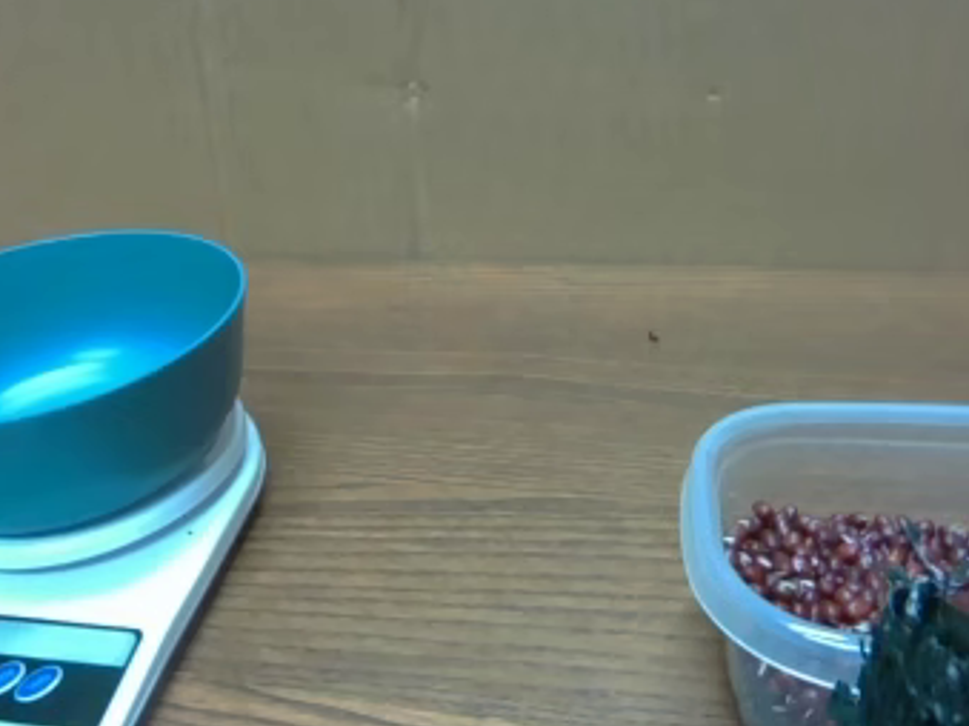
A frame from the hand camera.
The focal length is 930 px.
Question: Tell me the sideways distance I'd have to cover to line up with the white scale at (78,598). Tell me briefly.
Answer: 127 mm to the left or so.

Question: Tell me the along-axis distance from the gripper's tips to the white scale at (78,598). Tell me briefly.
Answer: 187 mm ahead.

Question: Along the line the hand is pointing, how far ahead of the fingertips does the blue bowl at (27,384) lie? Tell me briefly.
Answer: Roughly 304 mm.

Question: Looking at the gripper, is the blue bowl at (27,384) off to its left or its right? Tell me briefly.
Answer: left

